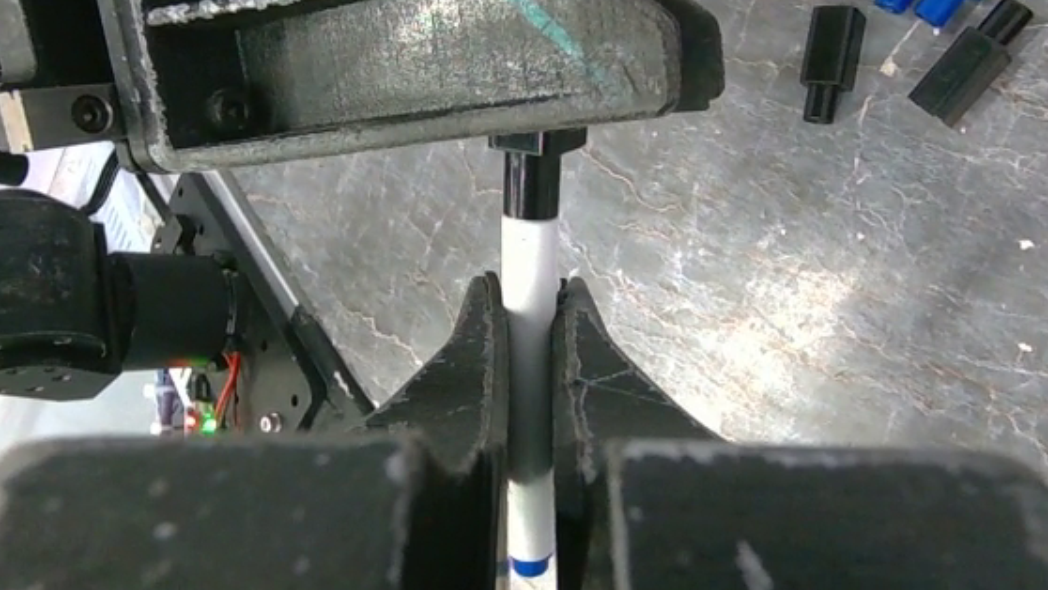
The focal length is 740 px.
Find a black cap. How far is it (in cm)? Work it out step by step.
Position in the image: (838, 27)
Opposite edges: (819, 124), (841, 5)
Size in pixels = sqrt((841 - 819)^2 + (124 - 5)^2) = 121 px
Physical size: about 3.4 cm
Depth = focal length * physical size / size in pixels = 740 * 3.4 / 121 = 20.8 cm
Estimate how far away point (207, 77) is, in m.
0.115
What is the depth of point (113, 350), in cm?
34.2
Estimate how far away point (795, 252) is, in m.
0.222
